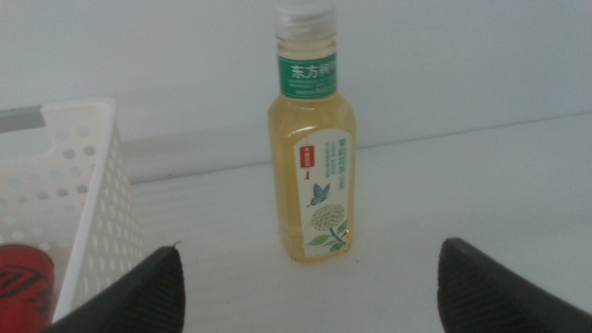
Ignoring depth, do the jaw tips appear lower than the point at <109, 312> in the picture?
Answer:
no
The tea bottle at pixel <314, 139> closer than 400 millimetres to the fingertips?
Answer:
yes
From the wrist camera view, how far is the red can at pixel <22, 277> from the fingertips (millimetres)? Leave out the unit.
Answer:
280
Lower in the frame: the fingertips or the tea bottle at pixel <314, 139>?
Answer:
the fingertips
